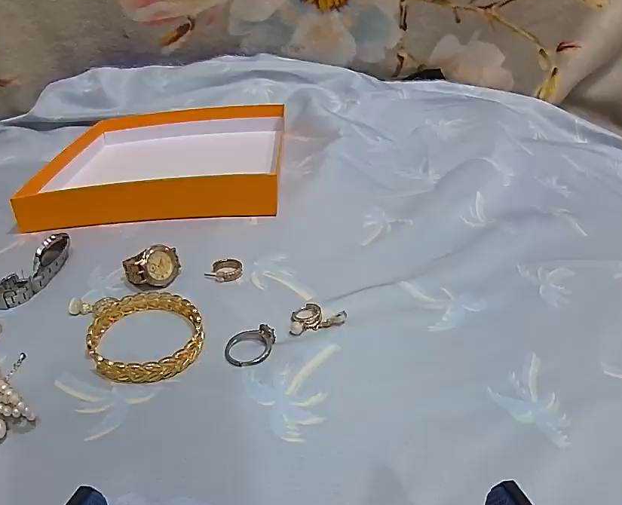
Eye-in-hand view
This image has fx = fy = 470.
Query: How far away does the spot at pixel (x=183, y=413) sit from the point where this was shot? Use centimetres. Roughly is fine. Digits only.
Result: 17
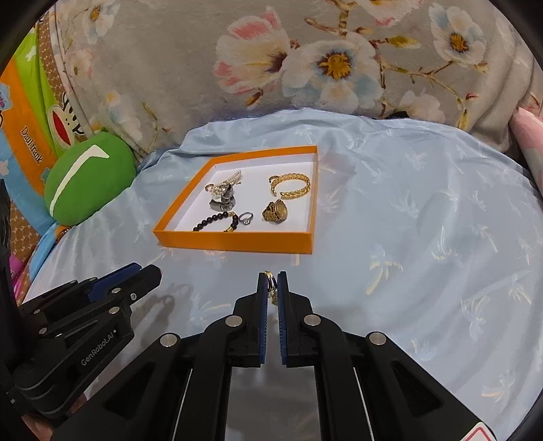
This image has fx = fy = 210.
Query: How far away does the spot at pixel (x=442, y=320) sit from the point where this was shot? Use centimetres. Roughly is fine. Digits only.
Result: 13
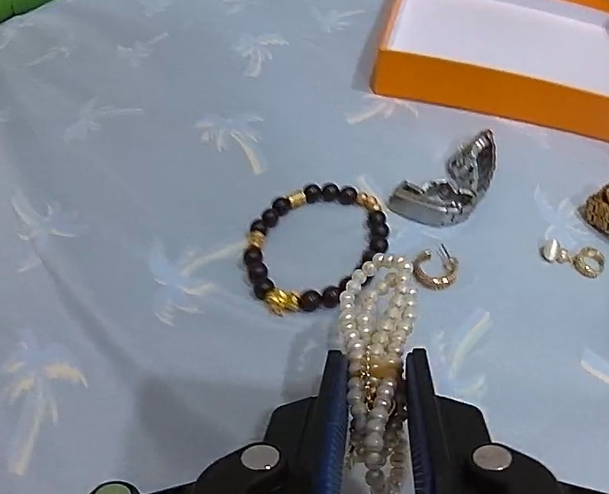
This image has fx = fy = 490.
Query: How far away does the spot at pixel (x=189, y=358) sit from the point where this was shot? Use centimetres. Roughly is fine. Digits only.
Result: 17
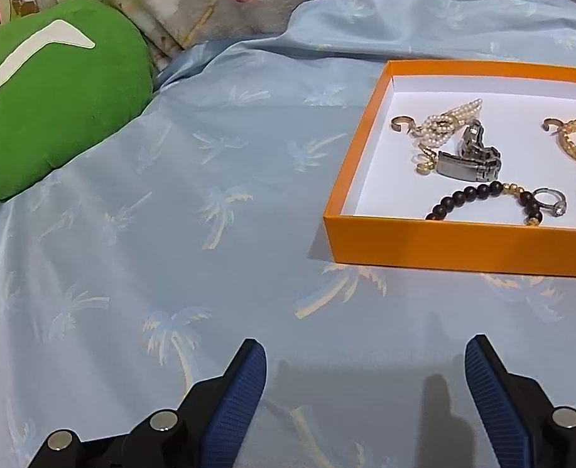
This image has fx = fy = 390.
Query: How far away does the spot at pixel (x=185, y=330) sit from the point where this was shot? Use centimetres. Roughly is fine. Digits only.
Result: 18
